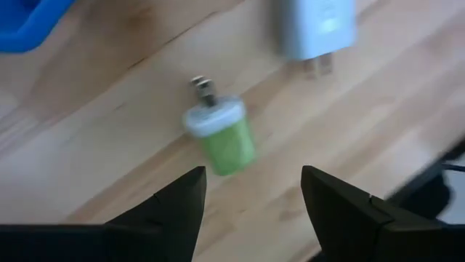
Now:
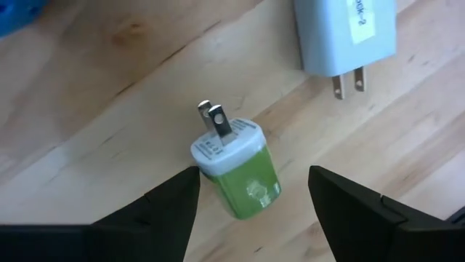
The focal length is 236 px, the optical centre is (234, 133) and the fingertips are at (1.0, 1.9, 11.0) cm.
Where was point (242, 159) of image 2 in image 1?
[224, 124]
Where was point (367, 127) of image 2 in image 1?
[334, 106]
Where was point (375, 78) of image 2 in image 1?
[341, 64]
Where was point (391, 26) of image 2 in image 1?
[353, 22]
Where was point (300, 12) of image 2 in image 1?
[280, 8]
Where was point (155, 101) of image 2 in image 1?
[158, 76]
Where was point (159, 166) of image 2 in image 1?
[158, 132]
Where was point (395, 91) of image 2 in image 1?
[358, 76]
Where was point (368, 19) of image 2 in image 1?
[335, 16]
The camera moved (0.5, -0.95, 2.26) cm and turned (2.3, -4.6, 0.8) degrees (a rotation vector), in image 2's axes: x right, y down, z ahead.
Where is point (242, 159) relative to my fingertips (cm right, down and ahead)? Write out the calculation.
In image 1: (224, 124)
Lens distortion: small
Corrected for the turn = (224, 124) rotated by (-2.3, 4.6, -0.8) degrees = (243, 133)
Disparity in y = 133 - 159 = -26 px
Pixels from centre = 133 - 133 = 0 px
Depth = (focal length * move down - pixels from centre * move ahead) / disparity = (236 * (-0.95) - 0 * 2.26) / (-26) = (-224.2 - 0) / (-26) = -224.2 / (-26) = 8.6 cm
Right of the camera = (x - centre x) * depth / focal length = (242 - 234) * 8.6 / 236 = 0.3 cm
Down from the camera = (y - centre y) * depth / focal length = (159 - 133) * 8.6 / 236 = 0.9 cm
From the fingertips = (right, down, depth) - fingertips = (0.3, 0.9, 8.6) - (1.0, 1.9, 11.0) = (-0.7, -1.0, -2.4) cm
Is that point where the fingertips would close? maybe
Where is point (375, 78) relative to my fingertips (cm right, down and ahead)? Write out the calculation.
In image 1: (341, 64)
Lens distortion: small
Corrected for the turn = (341, 64) rotated by (-2.3, 4.6, -0.8) degrees = (362, 70)
Disparity in x = 362 - 375 = -13 px
Pixels from centre = 362 - 234 = 128 px
Depth = (focal length * move right - pixels from centre * move ahead) / disparity = (236 * 0.5 - 128 * 2.26) / (-13) = (118 - 289.28) / (-13) = -171.28 / (-13) = 13.2 cm
Right of the camera = (x - centre x) * depth / focal length = (375 - 234) * 13.2 / 236 = 7.9 cm
Down from the camera = (y - centre y) * depth / focal length = (78 - 133) * 13.2 / 236 = -3.1 cm
From the fingertips = (right, down, depth) - fingertips = (7.9, -3.1, 13.2) - (1.0, 1.9, 11.0) = (6.9, -5.0, 2.2) cm
Is that point where the fingertips would close? no
